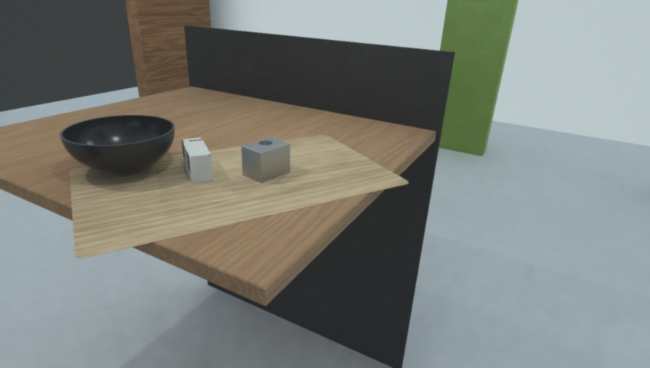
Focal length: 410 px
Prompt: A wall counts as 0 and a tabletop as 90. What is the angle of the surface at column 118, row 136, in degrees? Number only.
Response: 35

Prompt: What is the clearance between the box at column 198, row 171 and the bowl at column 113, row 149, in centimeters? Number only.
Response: 1.5

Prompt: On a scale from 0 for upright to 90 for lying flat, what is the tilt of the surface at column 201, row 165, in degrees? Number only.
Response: 0

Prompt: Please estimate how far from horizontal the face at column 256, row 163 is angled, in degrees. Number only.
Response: 90

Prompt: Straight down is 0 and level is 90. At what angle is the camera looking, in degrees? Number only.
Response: 65

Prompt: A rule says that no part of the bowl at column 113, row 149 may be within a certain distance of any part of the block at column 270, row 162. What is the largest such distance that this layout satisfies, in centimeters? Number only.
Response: 13.4

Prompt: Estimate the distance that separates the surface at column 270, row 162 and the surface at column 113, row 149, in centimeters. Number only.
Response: 27.3

